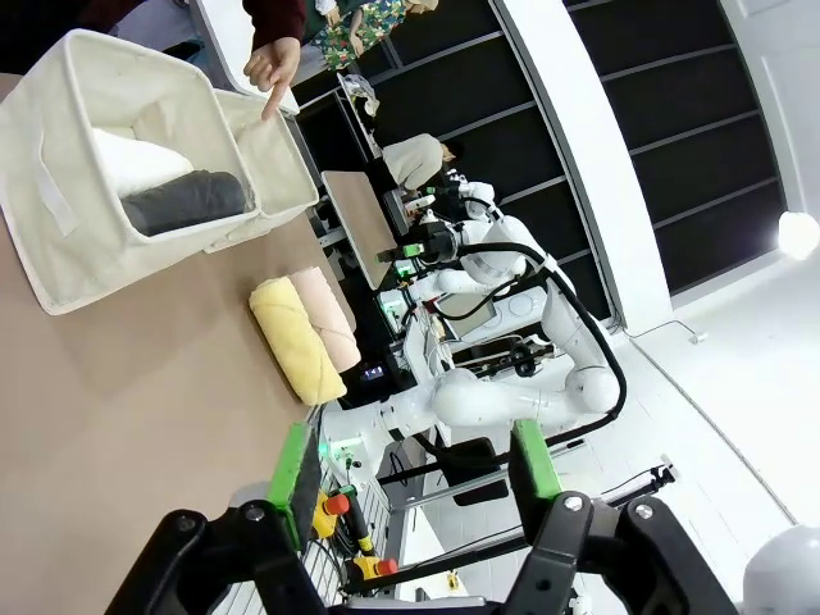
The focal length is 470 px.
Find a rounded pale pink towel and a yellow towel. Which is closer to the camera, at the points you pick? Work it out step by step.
Rounded pale pink towel: pixel (326, 314), depth ≈ 87.2 cm
Yellow towel: pixel (297, 346), depth ≈ 71.3 cm
Comparison: 71.3 < 87.2
Answer: yellow towel
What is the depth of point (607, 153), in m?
3.768
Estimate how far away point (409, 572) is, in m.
0.766
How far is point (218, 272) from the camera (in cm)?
65.5
